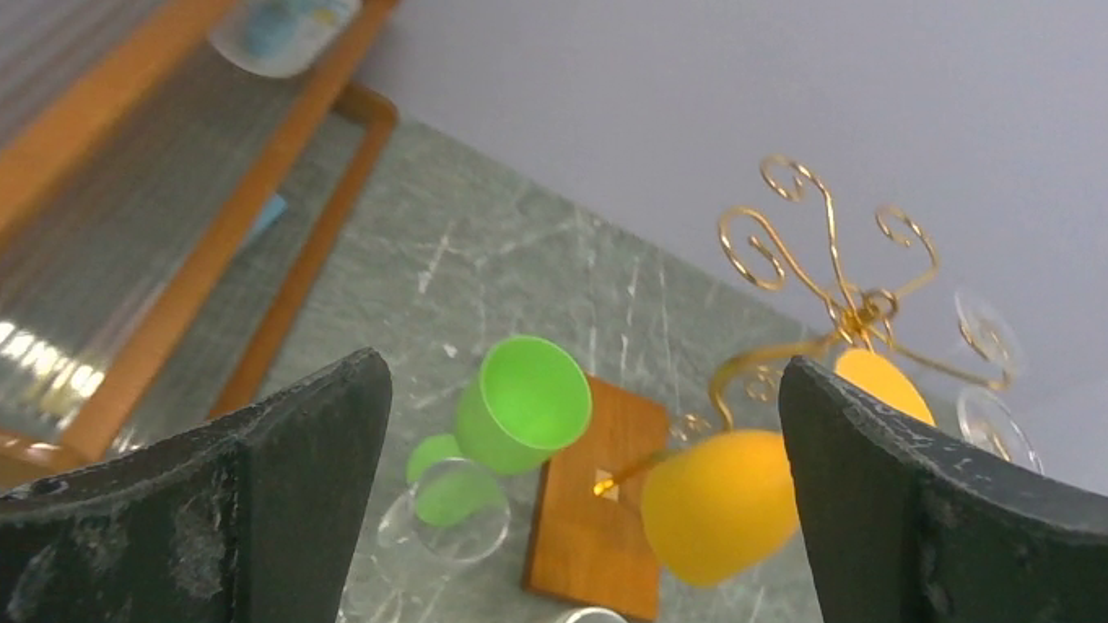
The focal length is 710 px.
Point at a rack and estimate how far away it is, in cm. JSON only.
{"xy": [69, 319], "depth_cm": 37.9}
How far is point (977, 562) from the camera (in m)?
0.07
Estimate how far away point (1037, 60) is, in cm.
66.3
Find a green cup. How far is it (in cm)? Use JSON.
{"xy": [524, 405], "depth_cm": 52.7}
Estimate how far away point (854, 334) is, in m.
0.44
